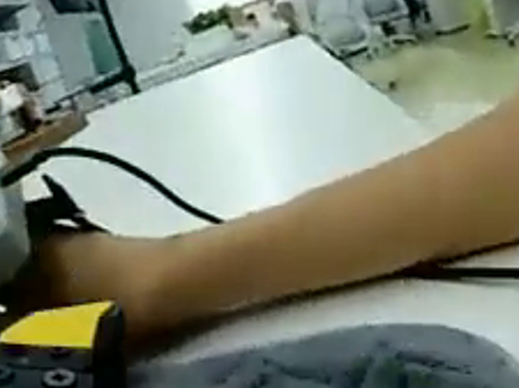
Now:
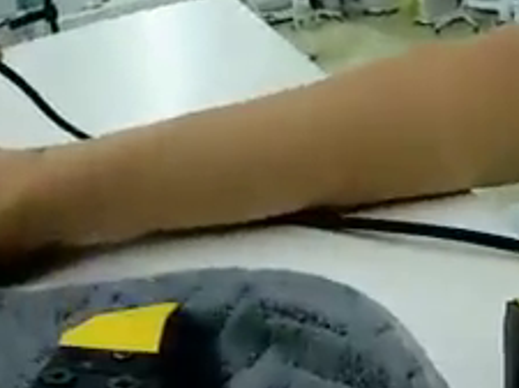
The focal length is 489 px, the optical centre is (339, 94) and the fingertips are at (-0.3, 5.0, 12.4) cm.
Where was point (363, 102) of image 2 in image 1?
[460, 161]
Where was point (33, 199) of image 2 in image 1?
[175, 280]
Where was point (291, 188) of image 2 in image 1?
[407, 245]
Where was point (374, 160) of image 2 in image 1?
[475, 212]
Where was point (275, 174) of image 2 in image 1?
[393, 235]
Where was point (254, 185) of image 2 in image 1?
[376, 247]
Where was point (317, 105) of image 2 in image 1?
[422, 168]
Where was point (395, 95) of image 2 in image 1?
[487, 152]
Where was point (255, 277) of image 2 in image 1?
[388, 332]
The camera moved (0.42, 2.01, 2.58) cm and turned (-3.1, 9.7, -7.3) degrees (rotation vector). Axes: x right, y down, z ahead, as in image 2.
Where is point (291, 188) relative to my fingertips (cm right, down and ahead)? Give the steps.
In image 1: (407, 245)
Lens distortion: too large to triangulate
Estimated depth: about 18.2 cm
Right of the camera = (x - centre x) * depth / focal length = (291 - 339) * 18.2 / 489 = -1.8 cm
Down from the camera = (y - centre y) * depth / focal length = (188 - 94) * 18.2 / 489 = 3.5 cm
Offset = (right, down, depth) - fingertips = (-1.8, 3.5, 18.2) - (-0.3, 5.0, 12.4) = (-1.5, -1.5, 5.8) cm
Between the fingers? no
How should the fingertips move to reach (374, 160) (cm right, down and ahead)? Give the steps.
In image 1: (475, 212)
Lens distortion: too large to triangulate
Estimated depth: about 18.7 cm
Right of the camera = (x - centre x) * depth / focal length = (374 - 339) * 18.7 / 489 = 1.3 cm
Down from the camera = (y - centre y) * depth / focal length = (160 - 94) * 18.7 / 489 = 2.5 cm
Offset = (right, down, depth) - fingertips = (1.3, 2.5, 18.7) - (-0.3, 5.0, 12.4) = (1.6, -2.5, 6.3) cm
Between the fingers? no
